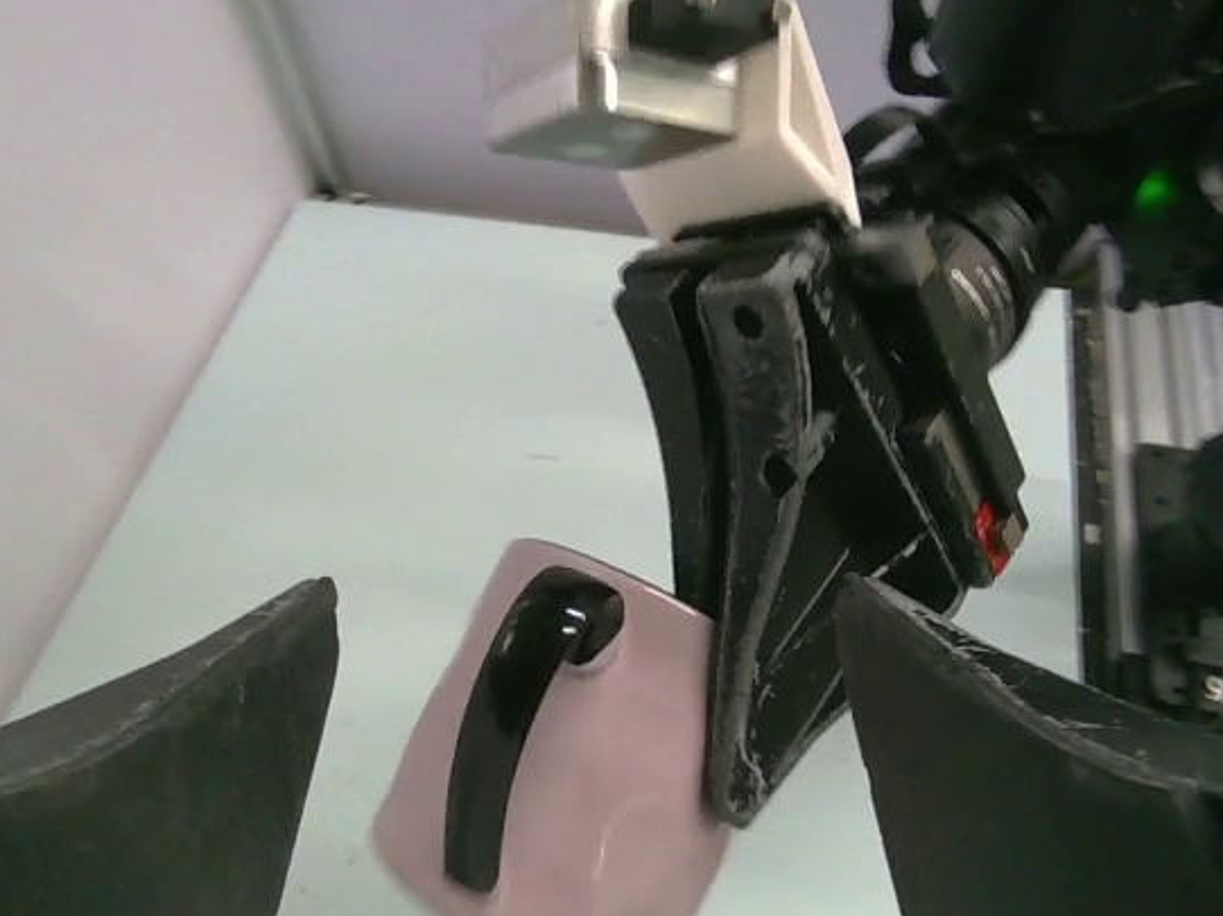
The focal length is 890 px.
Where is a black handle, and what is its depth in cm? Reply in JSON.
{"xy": [512, 722], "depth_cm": 17.3}
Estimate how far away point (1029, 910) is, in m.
0.083
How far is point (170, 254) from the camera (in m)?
0.698
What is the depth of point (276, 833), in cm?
12.3
